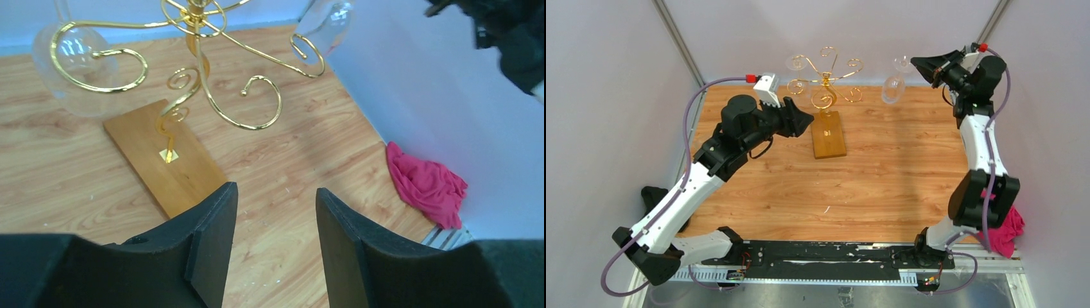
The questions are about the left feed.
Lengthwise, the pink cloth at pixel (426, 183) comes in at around 9 in.
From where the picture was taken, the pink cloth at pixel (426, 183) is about 27 in away.
